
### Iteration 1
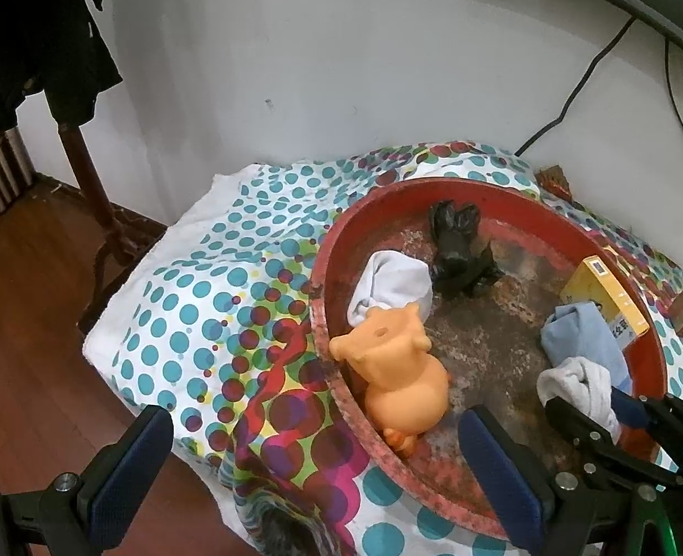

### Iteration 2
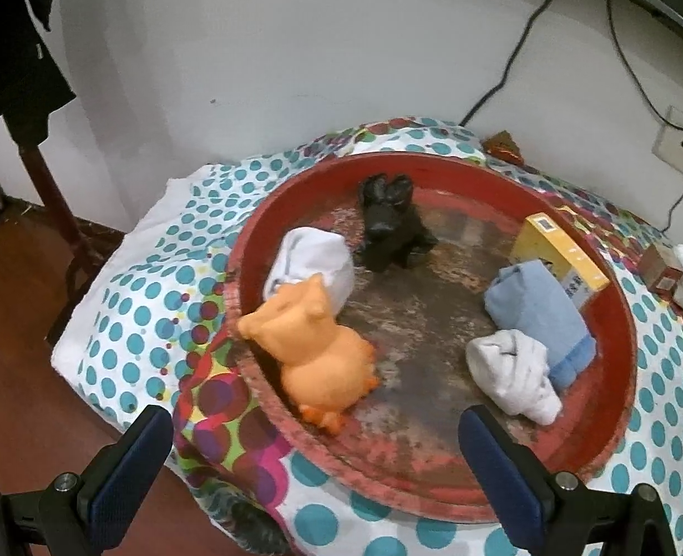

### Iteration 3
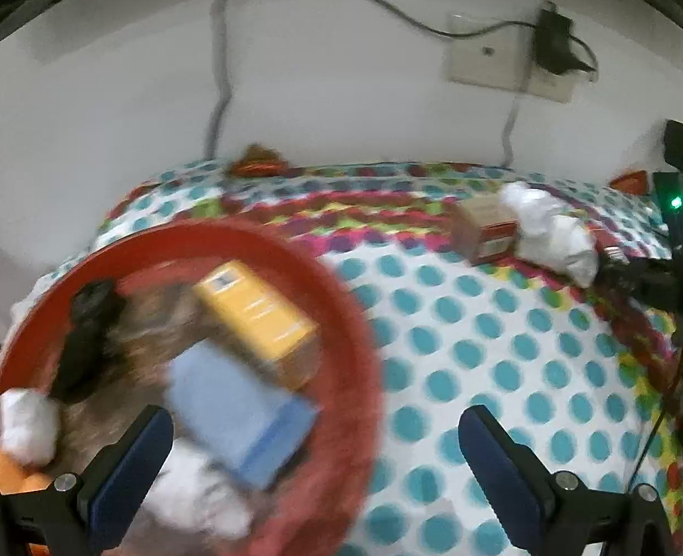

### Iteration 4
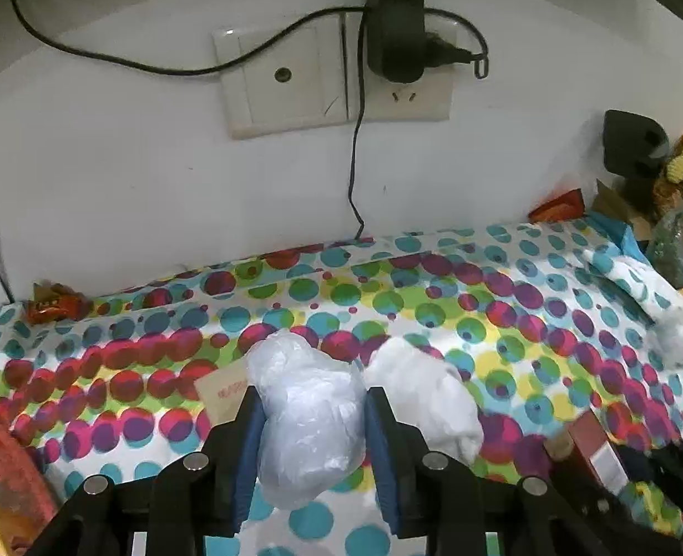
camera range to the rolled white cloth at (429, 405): 157 millimeters
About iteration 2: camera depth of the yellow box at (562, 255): 229 millimeters
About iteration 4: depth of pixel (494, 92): 241 millimeters
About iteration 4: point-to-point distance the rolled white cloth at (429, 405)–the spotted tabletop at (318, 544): 97 millimeters
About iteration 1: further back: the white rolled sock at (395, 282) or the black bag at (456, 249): The black bag
